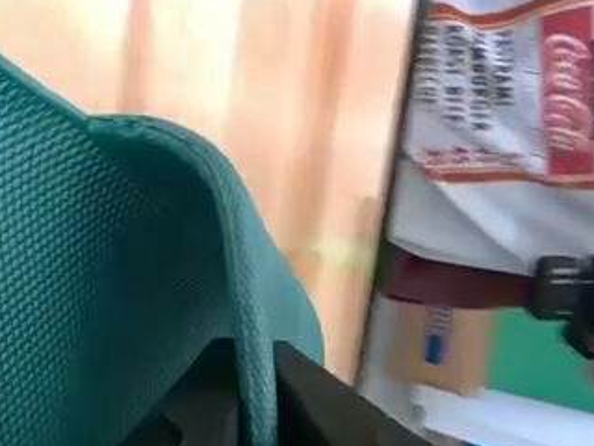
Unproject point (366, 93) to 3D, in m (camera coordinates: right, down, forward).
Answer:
(0.028, -0.055, 0.269)

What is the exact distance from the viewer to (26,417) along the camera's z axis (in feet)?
0.375

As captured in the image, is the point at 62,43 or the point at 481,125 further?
the point at 481,125

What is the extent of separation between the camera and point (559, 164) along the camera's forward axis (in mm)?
775

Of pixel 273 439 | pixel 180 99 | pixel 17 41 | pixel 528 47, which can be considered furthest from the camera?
pixel 528 47

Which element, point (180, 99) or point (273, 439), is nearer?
point (273, 439)

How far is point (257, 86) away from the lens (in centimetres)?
19.6

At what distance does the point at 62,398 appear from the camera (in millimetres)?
119

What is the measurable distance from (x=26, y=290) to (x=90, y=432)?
0.109 ft

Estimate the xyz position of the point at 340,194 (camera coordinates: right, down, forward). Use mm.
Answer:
(17, -12, 265)

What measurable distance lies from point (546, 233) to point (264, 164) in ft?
2.174

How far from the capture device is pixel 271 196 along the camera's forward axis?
0.216 m

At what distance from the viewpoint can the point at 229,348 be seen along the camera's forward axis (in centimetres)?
9.9

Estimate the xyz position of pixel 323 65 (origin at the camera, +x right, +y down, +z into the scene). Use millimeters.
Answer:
(9, -58, 231)

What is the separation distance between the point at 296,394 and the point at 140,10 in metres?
0.107

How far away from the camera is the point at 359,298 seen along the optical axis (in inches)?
12.07

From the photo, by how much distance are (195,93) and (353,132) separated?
0.108 m

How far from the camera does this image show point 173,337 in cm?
12.5

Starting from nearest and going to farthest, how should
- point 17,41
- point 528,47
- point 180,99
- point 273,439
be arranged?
point 273,439, point 17,41, point 180,99, point 528,47

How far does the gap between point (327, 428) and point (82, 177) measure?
0.074 metres

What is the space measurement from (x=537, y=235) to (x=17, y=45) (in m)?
0.765

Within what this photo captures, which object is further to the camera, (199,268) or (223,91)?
(223,91)

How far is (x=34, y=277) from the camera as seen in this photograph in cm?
11.6
